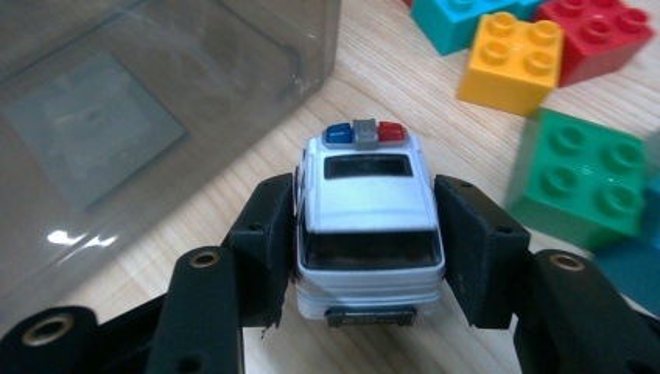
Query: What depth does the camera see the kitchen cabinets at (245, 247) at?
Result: No kitchen cabinets in view, so I can't say.
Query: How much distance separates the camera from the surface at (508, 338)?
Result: It's roughly 10.5cm from the lens.
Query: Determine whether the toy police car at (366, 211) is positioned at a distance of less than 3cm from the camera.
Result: No
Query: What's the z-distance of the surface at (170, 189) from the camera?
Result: Maybe 13.2cm.
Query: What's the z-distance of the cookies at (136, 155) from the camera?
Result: I can't spot any cookies.
